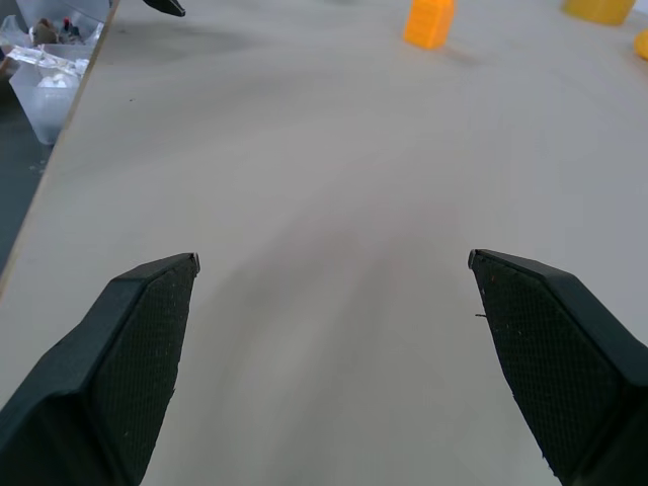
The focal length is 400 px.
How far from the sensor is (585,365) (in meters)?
0.062

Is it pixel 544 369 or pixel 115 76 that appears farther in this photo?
pixel 115 76

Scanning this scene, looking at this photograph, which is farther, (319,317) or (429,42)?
(429,42)

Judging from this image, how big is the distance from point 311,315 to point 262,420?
0.041 meters

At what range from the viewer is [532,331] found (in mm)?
76

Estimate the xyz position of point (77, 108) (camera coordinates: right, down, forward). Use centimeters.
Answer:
(-14.1, -7.8, 23.1)

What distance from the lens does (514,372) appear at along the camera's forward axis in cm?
8.2

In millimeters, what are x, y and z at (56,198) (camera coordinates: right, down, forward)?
(-116, -19, 174)

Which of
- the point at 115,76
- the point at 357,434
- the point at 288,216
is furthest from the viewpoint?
the point at 115,76

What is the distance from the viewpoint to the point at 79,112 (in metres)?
0.228

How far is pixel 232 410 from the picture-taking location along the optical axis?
0.366 ft

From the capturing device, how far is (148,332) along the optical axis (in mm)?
71

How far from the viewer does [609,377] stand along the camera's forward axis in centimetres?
5.8

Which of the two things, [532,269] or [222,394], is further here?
[222,394]

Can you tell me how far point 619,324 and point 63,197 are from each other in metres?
0.199

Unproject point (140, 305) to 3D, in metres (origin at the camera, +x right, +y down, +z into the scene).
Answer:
(-0.031, 0.011, 0.069)

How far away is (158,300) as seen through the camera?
0.253ft

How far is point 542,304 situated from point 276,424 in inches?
3.05

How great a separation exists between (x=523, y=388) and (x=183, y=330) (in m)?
0.074

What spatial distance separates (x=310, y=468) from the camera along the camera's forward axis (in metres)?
0.105

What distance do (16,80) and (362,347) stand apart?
151.3 centimetres

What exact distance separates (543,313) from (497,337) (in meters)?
0.020

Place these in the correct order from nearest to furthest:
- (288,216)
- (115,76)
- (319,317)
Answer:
1. (319,317)
2. (288,216)
3. (115,76)
